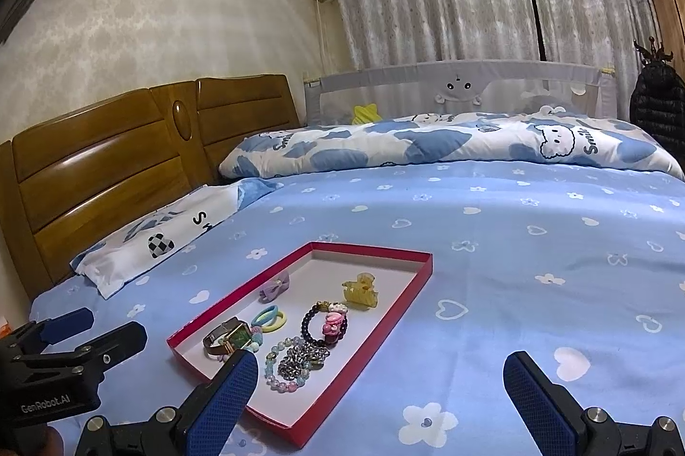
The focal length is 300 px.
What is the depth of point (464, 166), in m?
0.878
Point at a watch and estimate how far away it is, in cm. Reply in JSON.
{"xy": [228, 336], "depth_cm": 28.2}
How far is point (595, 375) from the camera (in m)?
0.195
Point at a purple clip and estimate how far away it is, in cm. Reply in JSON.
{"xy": [274, 285], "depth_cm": 37.7}
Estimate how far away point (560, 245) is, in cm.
40.0
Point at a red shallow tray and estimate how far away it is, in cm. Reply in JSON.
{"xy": [373, 345], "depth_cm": 26.4}
